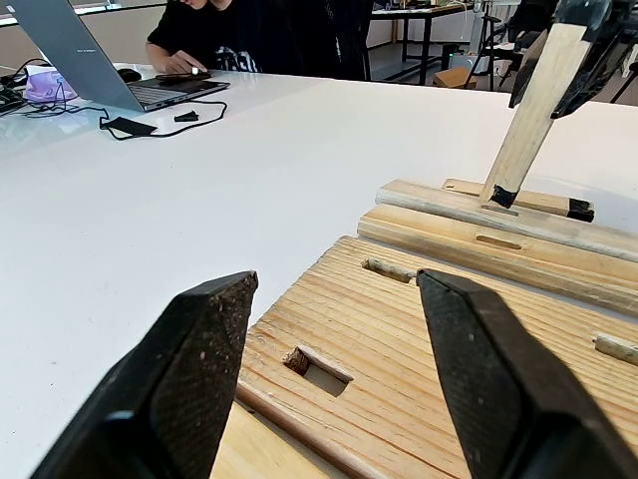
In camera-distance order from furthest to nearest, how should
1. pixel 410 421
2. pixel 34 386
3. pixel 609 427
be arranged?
pixel 34 386 > pixel 410 421 > pixel 609 427

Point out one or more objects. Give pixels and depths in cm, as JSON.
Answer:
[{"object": "held crossbar", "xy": [529, 107], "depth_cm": 21.2}]

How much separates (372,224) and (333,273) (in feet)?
0.228

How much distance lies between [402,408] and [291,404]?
49 mm

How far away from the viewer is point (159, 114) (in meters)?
0.587

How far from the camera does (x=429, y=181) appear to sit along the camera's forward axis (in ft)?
1.117

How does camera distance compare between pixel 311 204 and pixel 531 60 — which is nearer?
pixel 531 60

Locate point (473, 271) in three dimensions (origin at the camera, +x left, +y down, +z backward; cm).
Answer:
(-10.5, 1.0, -21.7)

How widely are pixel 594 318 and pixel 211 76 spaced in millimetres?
983

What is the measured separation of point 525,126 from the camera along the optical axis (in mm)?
219

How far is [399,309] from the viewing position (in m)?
0.176

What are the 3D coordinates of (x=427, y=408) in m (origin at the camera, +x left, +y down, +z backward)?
(-0.043, 0.065, -0.131)

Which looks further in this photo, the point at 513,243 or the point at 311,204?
the point at 311,204

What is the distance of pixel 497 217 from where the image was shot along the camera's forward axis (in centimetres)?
24.8

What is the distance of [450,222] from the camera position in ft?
0.807

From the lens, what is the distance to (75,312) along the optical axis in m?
0.223

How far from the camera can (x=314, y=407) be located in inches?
5.29

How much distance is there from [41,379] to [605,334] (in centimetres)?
32.6
